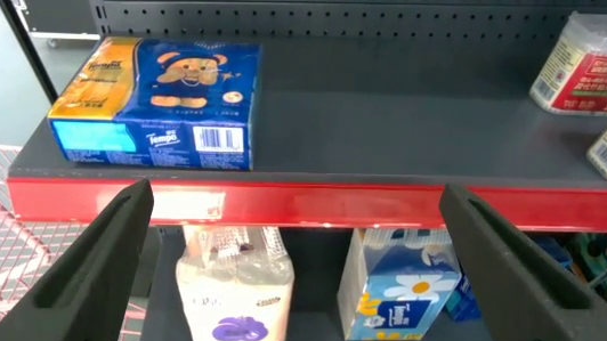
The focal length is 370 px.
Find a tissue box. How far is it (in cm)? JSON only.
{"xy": [153, 107], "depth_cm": 31.0}
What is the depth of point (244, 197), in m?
0.33
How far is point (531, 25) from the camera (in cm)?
49.8
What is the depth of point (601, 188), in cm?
33.3
